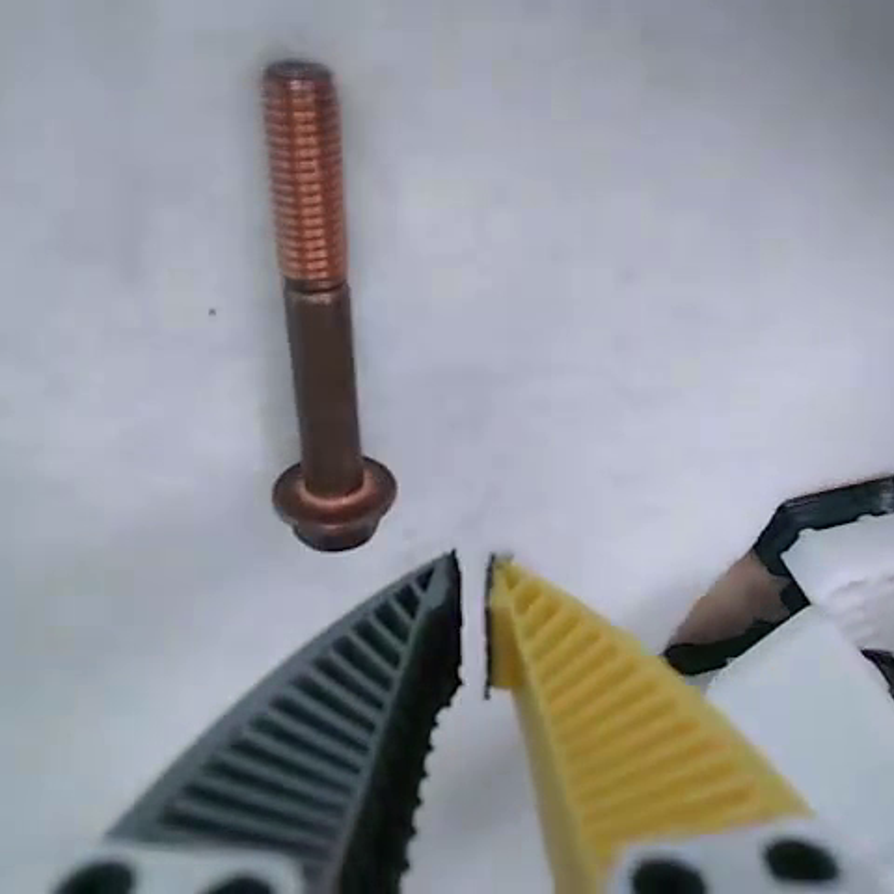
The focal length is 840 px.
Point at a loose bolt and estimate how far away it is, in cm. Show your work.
Position in the image: (321, 317)
Edges: (322, 66), (335, 550)
Span in the image = √((335 − 322)² + (550 − 66)²) = 484 px
Physical span ≈ 8.0 cm
Depth = focal length × physical span / span in the image = 840 × 8.0 / 484 = 13.9 cm
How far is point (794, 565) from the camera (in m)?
0.20
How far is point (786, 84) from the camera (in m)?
0.14
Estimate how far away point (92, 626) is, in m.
0.17
